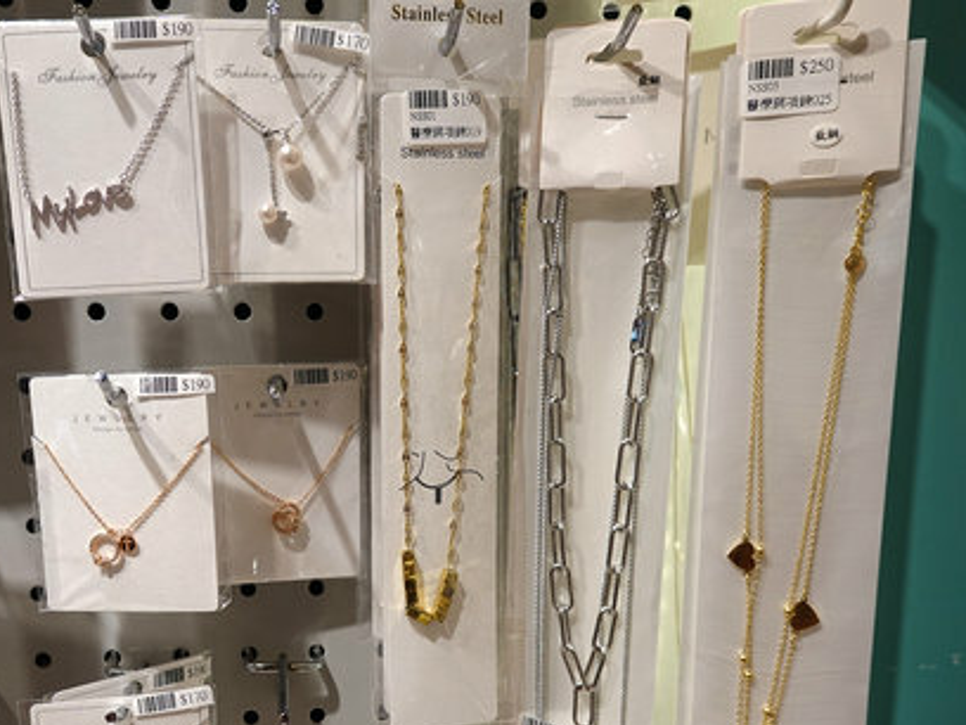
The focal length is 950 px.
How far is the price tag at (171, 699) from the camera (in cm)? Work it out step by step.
Opposite edges: (128, 708), (214, 695)
Real size ≈ 2.7 cm
Size in pixels = sqrt((214 - 128)^2 + (708 - 695)^2) = 87 px
Distance = focal length * real size / size in pixels = 950 * 2.7 / 87 = 29.5 cm
